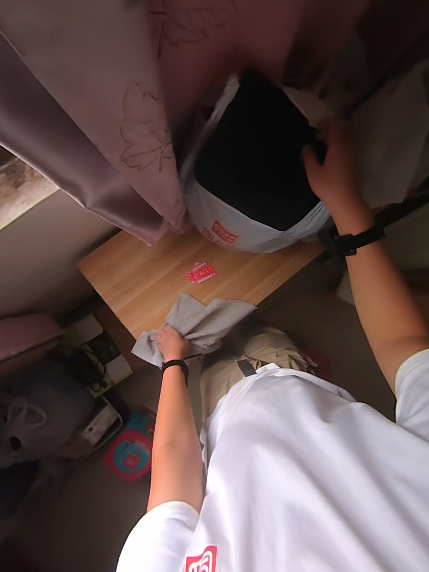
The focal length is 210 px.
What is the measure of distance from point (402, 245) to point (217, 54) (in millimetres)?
1705

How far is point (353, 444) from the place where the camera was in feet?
0.778

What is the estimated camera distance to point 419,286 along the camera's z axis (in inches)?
60.31

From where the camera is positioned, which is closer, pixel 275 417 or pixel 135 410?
pixel 275 417

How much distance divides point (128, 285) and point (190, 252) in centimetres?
24.3

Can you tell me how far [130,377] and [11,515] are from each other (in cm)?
84.4

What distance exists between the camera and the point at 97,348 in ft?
4.450

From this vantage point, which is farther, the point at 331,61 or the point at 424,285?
the point at 424,285

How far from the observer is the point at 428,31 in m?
0.533

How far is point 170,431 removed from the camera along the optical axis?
1.284 ft

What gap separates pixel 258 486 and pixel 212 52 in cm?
67.1

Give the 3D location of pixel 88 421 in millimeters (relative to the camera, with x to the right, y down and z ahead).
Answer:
(-700, 750, 1164)

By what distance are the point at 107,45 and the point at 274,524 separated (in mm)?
444

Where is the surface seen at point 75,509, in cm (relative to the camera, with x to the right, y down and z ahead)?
(-82.9, 133.5, 125.8)

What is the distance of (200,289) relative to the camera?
29.14 inches

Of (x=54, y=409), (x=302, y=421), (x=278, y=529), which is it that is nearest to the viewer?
(x=278, y=529)

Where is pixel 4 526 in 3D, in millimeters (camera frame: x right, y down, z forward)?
(-1074, 1229, 1074)

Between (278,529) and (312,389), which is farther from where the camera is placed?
(312,389)

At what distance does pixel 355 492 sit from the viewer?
0.654 feet

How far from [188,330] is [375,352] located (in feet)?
1.660

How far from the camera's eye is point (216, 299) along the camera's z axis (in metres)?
0.722

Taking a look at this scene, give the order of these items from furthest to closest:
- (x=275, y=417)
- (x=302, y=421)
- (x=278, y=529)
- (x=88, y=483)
(x=88, y=483) > (x=275, y=417) > (x=302, y=421) > (x=278, y=529)

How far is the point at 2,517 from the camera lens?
106.2cm
